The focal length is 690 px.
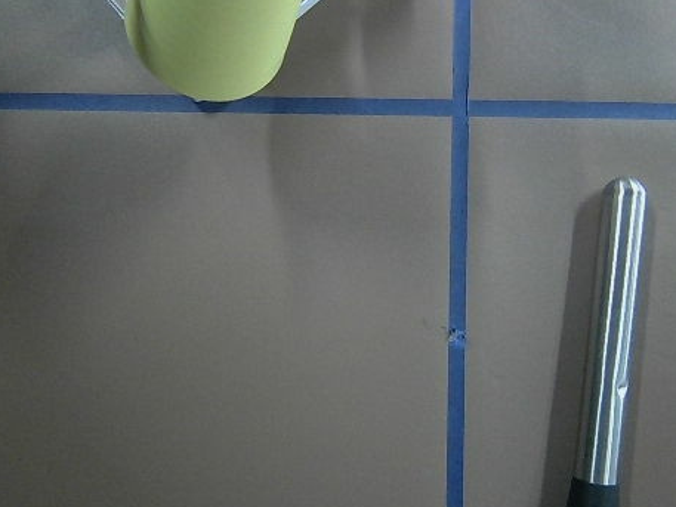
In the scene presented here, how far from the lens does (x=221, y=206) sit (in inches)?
15.72

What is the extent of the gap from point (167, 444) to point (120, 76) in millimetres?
215

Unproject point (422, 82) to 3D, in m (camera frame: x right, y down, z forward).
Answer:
(0.049, -0.100, 0.401)

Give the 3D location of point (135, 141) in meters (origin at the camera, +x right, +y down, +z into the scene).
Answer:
(-0.117, -0.065, 0.399)

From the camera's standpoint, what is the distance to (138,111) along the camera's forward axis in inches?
15.71

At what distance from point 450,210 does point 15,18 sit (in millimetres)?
274

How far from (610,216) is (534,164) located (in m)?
0.052

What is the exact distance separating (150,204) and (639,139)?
28.7 centimetres

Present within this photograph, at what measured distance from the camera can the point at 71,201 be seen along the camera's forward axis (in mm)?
398

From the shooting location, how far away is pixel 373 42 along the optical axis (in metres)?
0.401

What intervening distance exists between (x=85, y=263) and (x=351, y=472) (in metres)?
0.196

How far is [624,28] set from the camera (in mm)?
402

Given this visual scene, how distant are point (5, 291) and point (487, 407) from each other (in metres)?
0.287

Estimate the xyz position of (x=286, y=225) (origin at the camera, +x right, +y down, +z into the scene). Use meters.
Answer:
(-0.030, -0.016, 0.400)

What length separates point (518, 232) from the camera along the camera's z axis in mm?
401

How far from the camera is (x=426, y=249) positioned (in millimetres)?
401

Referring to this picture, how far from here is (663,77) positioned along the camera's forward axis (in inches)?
15.83

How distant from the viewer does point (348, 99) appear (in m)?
0.401
